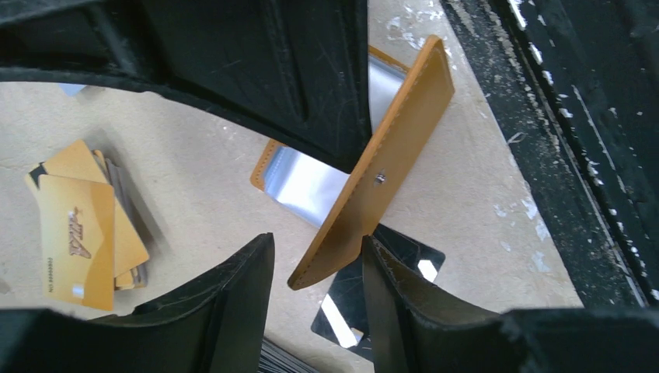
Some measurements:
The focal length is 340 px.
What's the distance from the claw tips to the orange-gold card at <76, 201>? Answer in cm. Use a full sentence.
Right now, the orange-gold card at <76, 201> is 16.7 cm from the gripper tips.
